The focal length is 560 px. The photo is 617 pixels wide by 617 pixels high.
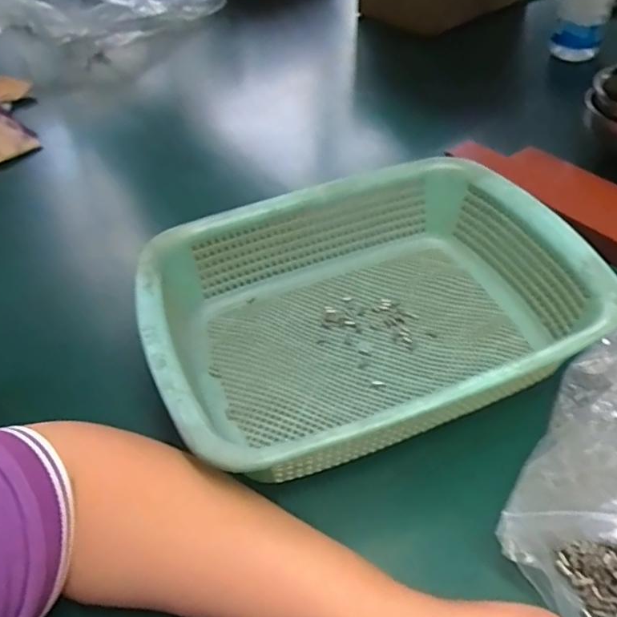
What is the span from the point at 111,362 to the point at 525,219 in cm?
85.3

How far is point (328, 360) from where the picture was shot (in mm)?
430

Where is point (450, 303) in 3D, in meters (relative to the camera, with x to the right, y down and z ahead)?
(0.117, -0.004, 0.460)

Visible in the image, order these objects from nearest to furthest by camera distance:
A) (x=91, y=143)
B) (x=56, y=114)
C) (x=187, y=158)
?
1. (x=56, y=114)
2. (x=91, y=143)
3. (x=187, y=158)

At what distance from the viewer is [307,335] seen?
446 mm

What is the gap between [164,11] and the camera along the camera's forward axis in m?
0.971

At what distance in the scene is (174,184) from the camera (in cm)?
136.6

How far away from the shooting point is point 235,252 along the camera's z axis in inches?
17.97

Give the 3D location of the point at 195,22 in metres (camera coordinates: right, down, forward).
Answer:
(-0.204, -0.518, 1.012)

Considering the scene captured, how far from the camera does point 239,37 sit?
1081 millimetres

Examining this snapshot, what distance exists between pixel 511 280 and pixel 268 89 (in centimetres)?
96.0

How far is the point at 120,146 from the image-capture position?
1201 millimetres

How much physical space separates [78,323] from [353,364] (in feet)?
2.291

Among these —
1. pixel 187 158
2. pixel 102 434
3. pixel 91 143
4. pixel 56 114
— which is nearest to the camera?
pixel 102 434

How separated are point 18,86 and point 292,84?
61.6 cm

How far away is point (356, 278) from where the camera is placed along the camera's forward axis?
0.489 m

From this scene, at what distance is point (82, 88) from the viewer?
0.988 m

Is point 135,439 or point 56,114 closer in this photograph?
point 135,439

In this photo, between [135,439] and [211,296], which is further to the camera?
[211,296]

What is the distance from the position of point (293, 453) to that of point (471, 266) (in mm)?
261

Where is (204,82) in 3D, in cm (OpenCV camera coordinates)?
(-20.9, -45.5, 112.7)

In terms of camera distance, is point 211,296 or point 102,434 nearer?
point 102,434

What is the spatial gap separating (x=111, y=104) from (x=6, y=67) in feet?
0.700
